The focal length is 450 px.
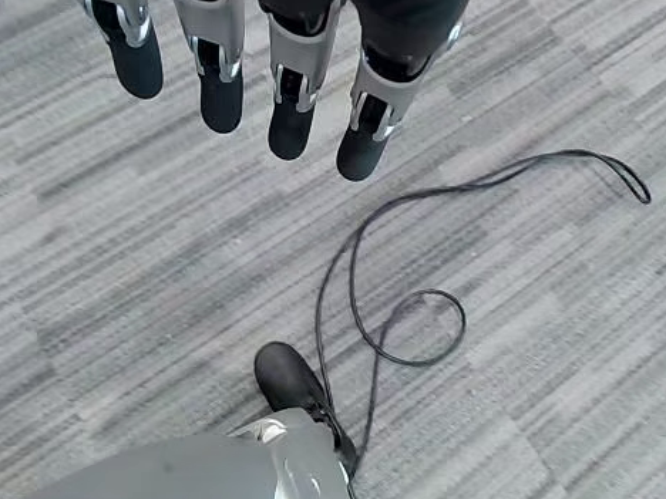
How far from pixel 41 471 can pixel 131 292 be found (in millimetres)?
251

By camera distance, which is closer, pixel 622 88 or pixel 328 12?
pixel 328 12

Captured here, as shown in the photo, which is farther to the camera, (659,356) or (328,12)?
(659,356)

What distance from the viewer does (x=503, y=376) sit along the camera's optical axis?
653mm

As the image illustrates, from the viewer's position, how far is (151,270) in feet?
2.128

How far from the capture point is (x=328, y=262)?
0.671m

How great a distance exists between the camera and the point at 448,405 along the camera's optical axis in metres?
0.635

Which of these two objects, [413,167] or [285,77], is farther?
[413,167]

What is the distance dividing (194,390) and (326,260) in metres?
0.260

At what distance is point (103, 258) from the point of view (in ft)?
2.138

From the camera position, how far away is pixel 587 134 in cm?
72.9

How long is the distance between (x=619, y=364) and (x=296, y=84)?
694 millimetres

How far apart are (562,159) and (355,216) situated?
1.136 feet

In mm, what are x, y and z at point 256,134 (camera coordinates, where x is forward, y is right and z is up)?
(711, -120, 181)

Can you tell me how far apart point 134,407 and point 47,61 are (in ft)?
1.820

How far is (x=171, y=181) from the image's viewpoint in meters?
0.688

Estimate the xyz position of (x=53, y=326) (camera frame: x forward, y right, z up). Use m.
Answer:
(0.614, -0.384, -0.106)

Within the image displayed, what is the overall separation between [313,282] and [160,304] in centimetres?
22.1

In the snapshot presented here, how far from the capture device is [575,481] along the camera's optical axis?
622mm

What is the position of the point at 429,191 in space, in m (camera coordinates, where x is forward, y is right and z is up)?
(0.702, 0.150, 0.090)

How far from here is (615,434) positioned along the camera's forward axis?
0.631 m
